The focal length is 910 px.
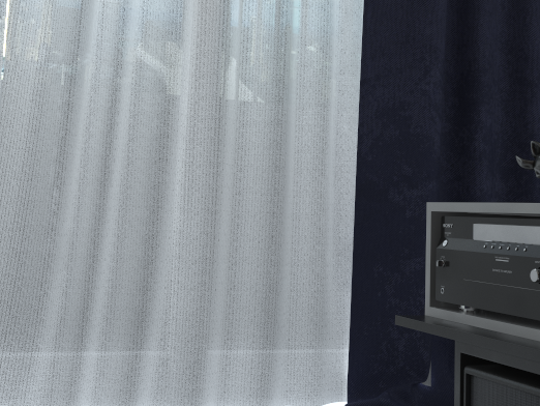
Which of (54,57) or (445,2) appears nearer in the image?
(54,57)

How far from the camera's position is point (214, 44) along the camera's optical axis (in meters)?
2.23

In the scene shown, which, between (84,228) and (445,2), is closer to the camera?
(84,228)

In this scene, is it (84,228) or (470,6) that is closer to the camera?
(84,228)

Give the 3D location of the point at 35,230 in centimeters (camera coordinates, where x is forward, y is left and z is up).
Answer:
(207, 53, -6)

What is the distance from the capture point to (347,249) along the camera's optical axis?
2.40m

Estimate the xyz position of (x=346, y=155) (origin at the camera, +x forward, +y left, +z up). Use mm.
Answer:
(2393, -198, 123)

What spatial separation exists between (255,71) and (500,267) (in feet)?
3.51

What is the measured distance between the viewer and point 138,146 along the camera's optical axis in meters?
2.19

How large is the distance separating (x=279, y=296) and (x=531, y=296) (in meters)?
1.02

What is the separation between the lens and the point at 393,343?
2.39 meters

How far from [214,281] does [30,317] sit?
0.43m

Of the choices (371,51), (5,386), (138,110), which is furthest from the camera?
(371,51)

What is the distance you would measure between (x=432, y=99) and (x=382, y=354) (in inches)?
26.2

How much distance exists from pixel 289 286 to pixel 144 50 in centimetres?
69

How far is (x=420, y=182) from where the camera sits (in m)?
2.38

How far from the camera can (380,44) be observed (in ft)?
7.80

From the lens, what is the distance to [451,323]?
4.78 feet

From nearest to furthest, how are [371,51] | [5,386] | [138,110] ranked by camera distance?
1. [5,386]
2. [138,110]
3. [371,51]

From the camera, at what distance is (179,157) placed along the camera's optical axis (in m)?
2.21

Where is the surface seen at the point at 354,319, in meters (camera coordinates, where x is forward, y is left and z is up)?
(2.38, -0.21, -0.29)

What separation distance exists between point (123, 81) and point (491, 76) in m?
1.02

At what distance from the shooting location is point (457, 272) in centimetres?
149
